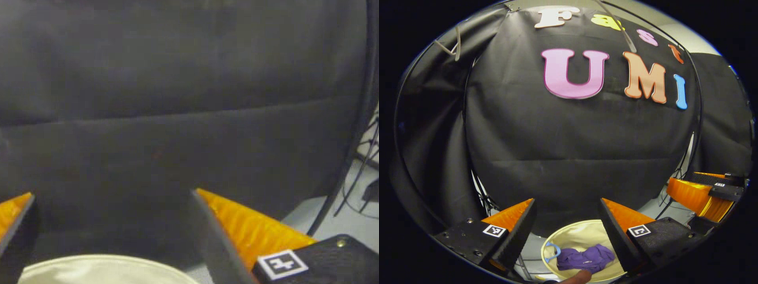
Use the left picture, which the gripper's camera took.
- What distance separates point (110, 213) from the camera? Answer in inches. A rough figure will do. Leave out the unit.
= 25
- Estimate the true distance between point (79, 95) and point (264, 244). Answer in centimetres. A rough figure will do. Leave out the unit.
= 47
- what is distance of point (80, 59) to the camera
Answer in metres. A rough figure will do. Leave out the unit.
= 0.46
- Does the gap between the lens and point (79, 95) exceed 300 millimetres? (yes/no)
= Yes.
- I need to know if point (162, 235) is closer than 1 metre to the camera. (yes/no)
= Yes.
